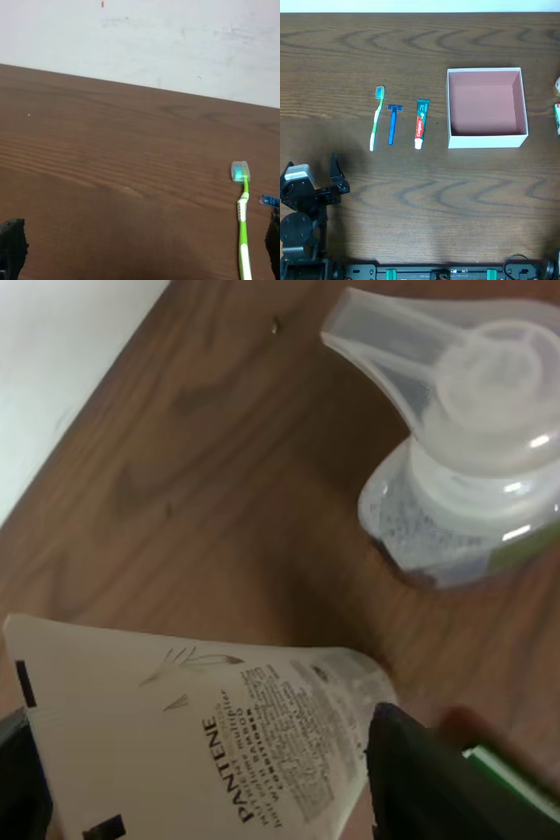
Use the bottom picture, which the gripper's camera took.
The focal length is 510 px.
The range from the camera to the surface at 343,517 is 281 mm.
The distance from the camera to the surface at 19,545 minus the distance to the surface at 515,540 comes out to 193 mm.
From where the picture was taken, the surface at 386,599 is about 268 mm away.
